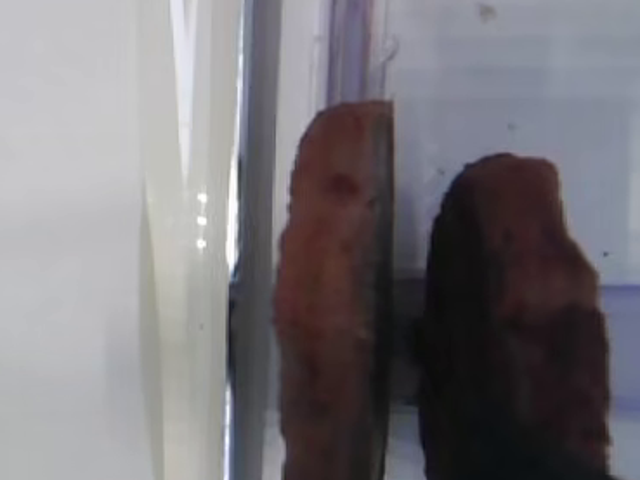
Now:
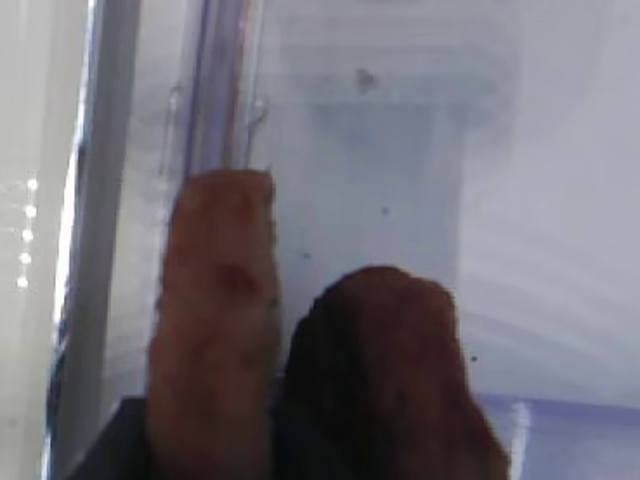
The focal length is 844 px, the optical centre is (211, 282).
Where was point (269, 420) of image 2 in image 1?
on the gripper
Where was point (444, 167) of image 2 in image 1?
[565, 81]
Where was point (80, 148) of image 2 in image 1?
[242, 93]
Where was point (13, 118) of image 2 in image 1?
[185, 78]
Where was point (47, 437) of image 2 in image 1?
[229, 339]
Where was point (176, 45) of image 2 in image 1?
[315, 3]
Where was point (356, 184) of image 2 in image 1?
[482, 105]
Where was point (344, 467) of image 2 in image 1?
on the gripper
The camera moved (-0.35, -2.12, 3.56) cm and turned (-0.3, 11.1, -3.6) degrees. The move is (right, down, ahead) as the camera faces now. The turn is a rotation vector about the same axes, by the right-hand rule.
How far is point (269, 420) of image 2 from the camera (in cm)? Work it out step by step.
Same point in image 1: it moves with the camera, so can't triangulate
Depth ≈ 10.5 cm
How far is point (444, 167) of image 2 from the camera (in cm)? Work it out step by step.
Same point in image 1: (565, 81)
Lens distortion: small
Corrected for the turn = (565, 81) rotated by (0.3, -11.1, 3.6) degrees = (397, 105)
Disparity in y = 105 − 167 = -62 px
Pixels from centre = 105 − 282 = -177 px
Depth = (focal length × move down − pixels from centre × move ahead) / disparity = (844 × (-2.12) − (-177) × 3.56) / (-62) = (-1789.28 − (-630.12)) / (-62) = -1159.16 / (-62) = 18.7 cm
